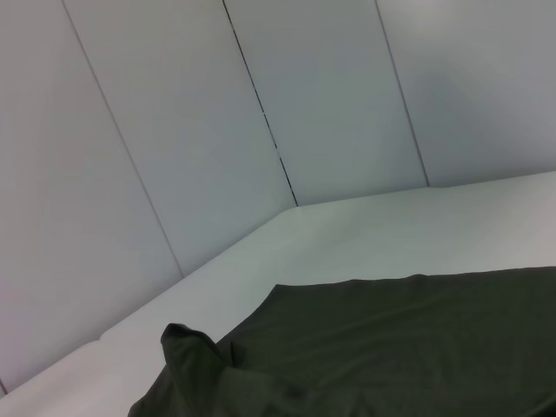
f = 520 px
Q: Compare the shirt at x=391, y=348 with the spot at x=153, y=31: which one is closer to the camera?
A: the shirt at x=391, y=348
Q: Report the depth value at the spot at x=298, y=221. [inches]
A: 47.2 inches
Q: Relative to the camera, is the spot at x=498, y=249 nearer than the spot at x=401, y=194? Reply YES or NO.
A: YES
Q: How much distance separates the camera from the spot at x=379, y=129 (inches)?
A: 42.9 inches
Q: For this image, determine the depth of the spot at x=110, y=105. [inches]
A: 40.0 inches
